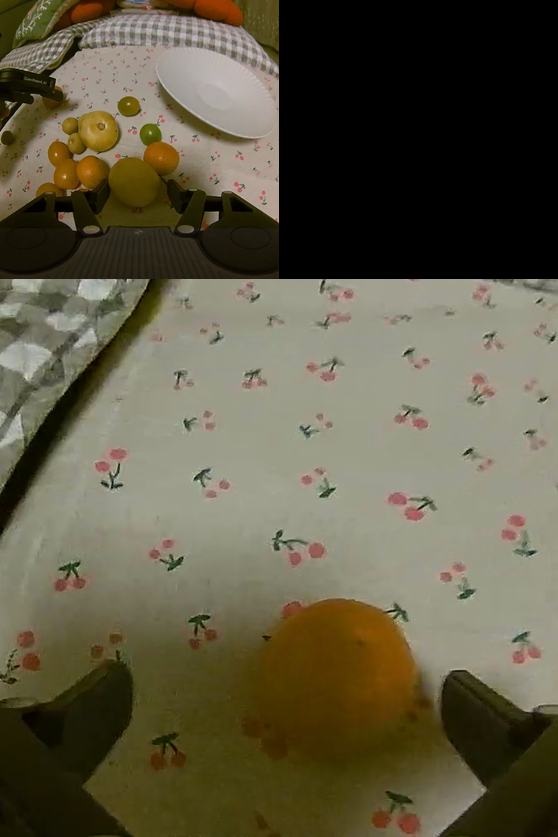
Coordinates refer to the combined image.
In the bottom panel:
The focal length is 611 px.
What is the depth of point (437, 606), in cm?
19.3
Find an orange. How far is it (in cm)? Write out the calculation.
Position in the image: (338, 675)
Edges: (280, 734), (393, 621)
Size in pixels = √((393 − 280)² + (734 − 621)²) = 160 px
Real size ≈ 4.1 cm
Depth = focal length × real size / size in pixels = 611 × 4.1 / 160 = 15.7 cm
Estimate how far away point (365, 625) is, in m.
0.152
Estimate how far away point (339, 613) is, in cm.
15.4
